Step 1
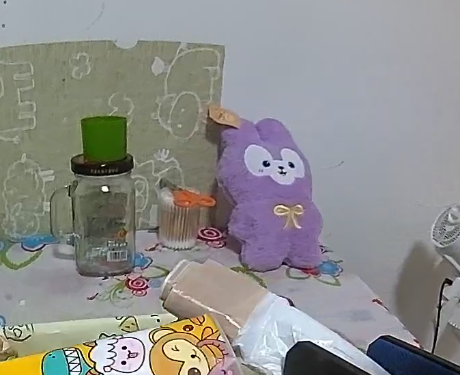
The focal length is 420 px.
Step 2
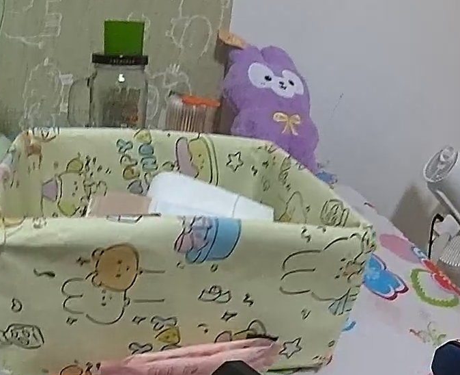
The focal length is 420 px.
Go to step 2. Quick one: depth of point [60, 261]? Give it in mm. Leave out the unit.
159
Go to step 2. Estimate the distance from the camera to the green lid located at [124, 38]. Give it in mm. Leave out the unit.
503
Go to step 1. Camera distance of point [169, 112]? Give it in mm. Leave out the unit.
601
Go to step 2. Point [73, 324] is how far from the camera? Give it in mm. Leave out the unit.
173
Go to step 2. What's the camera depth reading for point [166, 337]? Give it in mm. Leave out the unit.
193
